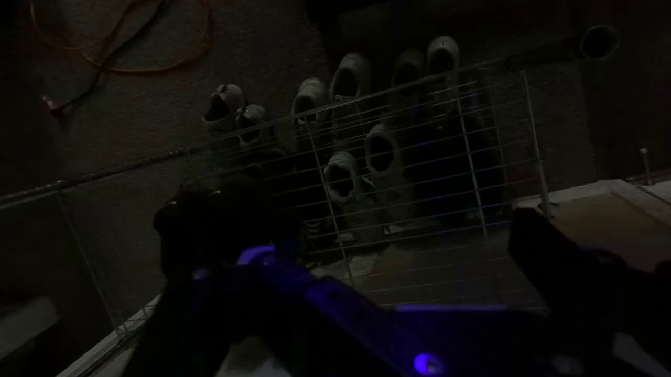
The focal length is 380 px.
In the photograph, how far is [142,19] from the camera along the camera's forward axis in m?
1.362

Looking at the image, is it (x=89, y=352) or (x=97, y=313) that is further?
(x=97, y=313)

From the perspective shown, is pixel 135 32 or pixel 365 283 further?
pixel 135 32

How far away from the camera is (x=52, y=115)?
155.0cm

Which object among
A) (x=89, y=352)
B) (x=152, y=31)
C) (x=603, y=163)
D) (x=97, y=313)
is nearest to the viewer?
(x=89, y=352)

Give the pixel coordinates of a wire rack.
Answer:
[325,184]

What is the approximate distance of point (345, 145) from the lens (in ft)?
3.830

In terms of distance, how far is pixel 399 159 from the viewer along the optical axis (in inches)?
40.78

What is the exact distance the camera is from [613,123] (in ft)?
3.622

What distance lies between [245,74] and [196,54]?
19.2 centimetres

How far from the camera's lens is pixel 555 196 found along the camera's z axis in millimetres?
1148

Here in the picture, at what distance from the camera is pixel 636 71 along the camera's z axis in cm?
106.1

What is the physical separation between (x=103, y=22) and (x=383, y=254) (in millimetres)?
1299

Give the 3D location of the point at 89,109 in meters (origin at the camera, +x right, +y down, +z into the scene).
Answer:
(-0.972, -0.317, 1.506)

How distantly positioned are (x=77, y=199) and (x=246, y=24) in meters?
0.999

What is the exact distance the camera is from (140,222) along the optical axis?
60.11 inches

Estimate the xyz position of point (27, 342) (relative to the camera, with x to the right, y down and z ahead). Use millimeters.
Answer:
(-1466, 722, 1819)

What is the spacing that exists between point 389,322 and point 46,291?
2280 mm
